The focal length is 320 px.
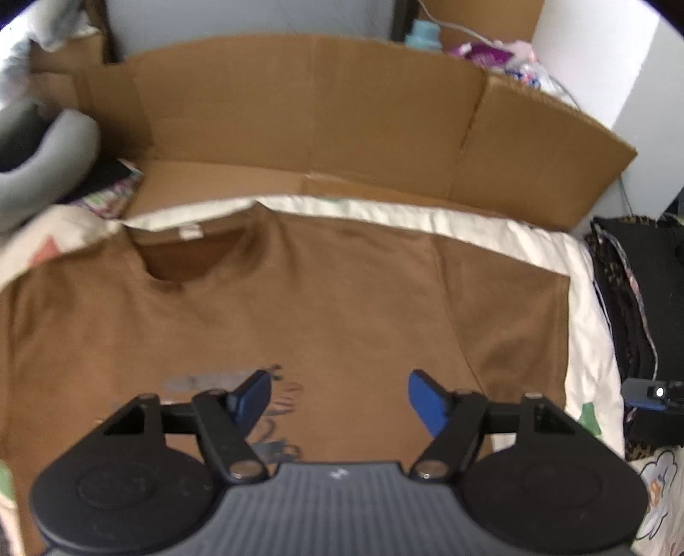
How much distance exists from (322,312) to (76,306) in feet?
0.958

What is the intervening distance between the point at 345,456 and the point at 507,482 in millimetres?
212

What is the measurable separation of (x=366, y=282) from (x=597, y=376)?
0.313 metres

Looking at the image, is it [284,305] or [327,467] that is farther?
[284,305]

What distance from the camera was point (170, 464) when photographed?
0.053 meters

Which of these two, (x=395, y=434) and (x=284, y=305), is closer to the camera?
(x=395, y=434)

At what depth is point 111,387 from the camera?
0.245 metres

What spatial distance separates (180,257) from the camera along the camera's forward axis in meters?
0.328

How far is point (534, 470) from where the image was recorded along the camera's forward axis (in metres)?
0.050

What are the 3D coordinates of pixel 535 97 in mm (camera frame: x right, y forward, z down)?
(227, 257, -227)

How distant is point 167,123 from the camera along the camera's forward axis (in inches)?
15.85

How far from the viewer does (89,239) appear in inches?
12.40

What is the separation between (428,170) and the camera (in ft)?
1.330

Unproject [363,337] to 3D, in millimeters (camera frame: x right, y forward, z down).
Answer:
(23, 294, 41)

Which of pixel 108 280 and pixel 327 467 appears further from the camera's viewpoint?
pixel 108 280

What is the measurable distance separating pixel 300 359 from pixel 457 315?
0.166 meters

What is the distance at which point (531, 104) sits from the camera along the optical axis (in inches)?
10.53

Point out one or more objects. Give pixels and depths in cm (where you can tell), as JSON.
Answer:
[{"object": "patterned cloth", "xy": [114, 195], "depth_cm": 38.5}, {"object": "white bedsheet", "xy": [533, 249], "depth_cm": 36.6}, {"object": "grey neck pillow", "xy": [48, 171]}]
